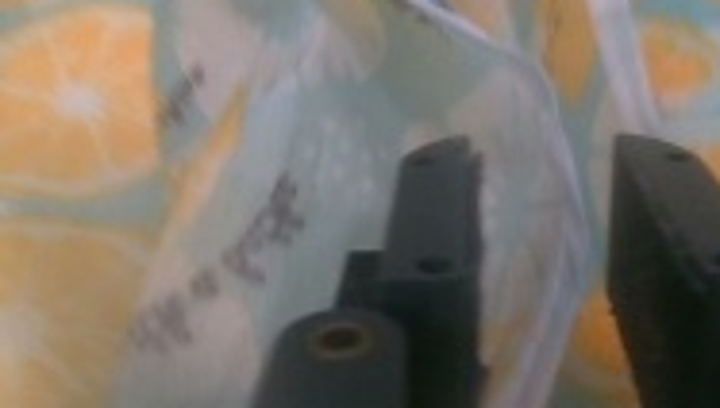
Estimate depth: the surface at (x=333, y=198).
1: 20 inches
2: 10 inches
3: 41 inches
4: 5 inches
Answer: 4
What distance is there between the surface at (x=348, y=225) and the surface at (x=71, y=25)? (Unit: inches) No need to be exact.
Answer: 3 inches
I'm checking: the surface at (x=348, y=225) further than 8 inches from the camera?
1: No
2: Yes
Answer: 1
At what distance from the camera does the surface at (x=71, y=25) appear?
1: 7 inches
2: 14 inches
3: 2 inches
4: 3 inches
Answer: 1
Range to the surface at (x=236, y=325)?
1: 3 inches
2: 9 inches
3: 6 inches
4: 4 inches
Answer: 4
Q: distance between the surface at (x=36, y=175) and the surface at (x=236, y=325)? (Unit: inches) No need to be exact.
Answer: 2 inches
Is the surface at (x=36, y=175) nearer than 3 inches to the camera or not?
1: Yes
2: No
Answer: 2
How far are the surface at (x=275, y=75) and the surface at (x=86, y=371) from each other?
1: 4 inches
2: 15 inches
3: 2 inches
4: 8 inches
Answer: 3
